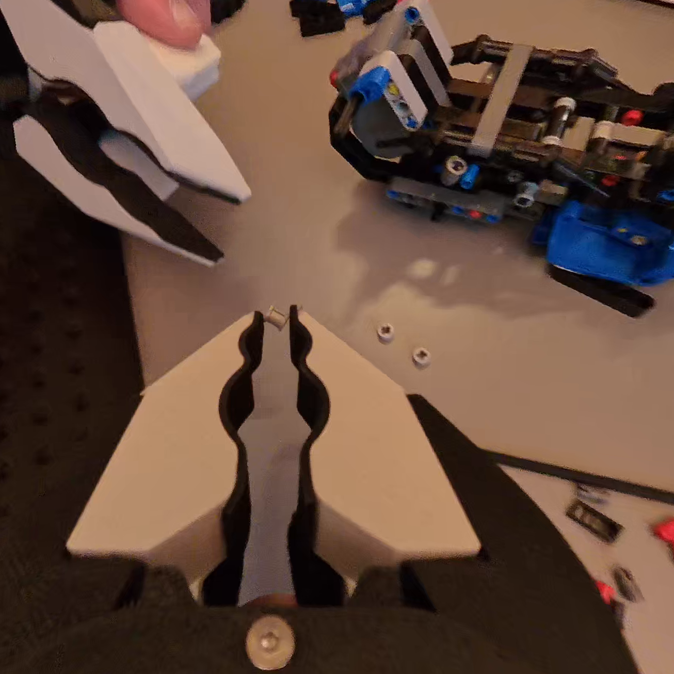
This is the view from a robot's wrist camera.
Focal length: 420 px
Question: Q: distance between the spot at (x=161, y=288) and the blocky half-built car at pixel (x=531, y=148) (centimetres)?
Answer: approximately 19.4 centimetres

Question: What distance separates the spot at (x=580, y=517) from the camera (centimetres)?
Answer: approximately 17.2 centimetres

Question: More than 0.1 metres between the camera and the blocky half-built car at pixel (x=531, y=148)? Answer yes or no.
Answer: yes

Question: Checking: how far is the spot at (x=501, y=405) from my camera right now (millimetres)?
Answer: approximately 194 millimetres

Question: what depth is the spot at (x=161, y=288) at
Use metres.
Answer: approximately 0.239 metres

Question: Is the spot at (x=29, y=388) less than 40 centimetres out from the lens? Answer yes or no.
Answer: yes

